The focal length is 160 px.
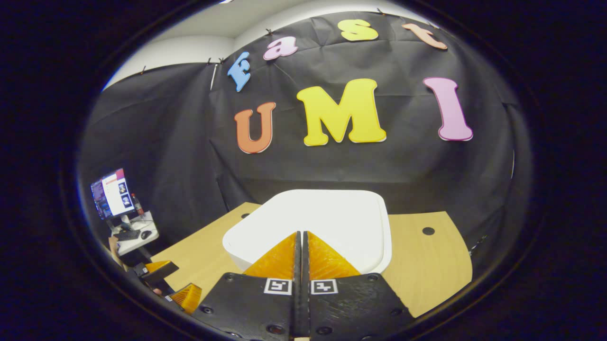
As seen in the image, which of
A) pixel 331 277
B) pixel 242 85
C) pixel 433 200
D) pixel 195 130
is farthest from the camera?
pixel 195 130

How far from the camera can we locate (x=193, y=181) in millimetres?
887

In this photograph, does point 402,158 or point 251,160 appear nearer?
point 402,158

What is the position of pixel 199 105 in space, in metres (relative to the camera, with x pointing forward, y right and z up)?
(0.835, -0.835, 0.629)

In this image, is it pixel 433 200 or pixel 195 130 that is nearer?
pixel 433 200

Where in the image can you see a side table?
(131, 244)

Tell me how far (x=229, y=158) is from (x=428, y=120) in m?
1.135

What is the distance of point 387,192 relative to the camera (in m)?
0.576

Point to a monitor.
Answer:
(111, 191)

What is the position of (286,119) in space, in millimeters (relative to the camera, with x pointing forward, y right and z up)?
(696, -98, 320)

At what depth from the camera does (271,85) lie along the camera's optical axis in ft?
2.198

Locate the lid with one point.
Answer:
(323, 215)

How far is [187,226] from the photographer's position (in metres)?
0.813

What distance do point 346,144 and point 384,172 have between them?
207 millimetres

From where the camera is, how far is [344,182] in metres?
0.661

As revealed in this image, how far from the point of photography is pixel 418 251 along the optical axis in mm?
335

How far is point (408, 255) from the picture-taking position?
34.2cm

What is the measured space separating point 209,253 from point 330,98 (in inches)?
35.27

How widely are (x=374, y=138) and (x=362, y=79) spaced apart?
29.3 cm

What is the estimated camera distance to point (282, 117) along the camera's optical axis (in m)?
0.701
